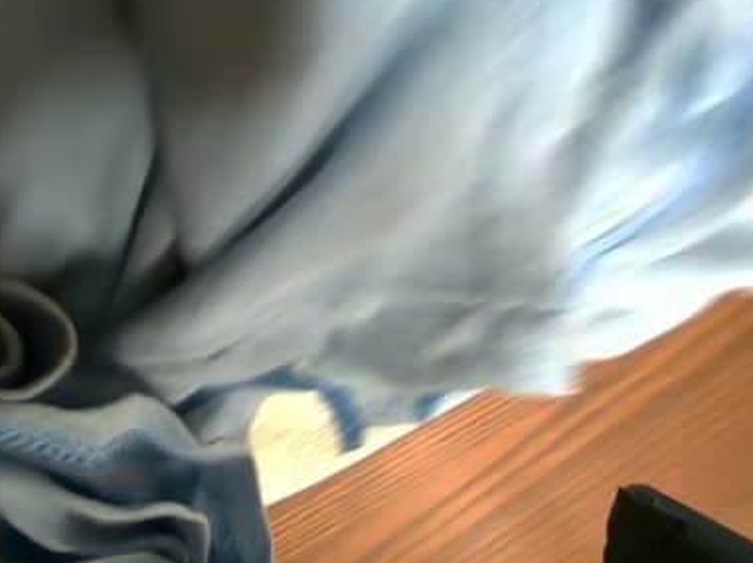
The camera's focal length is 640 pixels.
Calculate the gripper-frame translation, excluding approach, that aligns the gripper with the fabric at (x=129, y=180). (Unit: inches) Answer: To point right at the fabric at (x=129, y=180), I need to shift 1.1 inches left and 1.6 inches up.
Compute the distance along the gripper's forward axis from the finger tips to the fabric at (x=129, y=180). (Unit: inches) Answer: Projected onto the approach axis, the distance from the fingertips to the fabric at (x=129, y=180) comes to 1.1 inches.
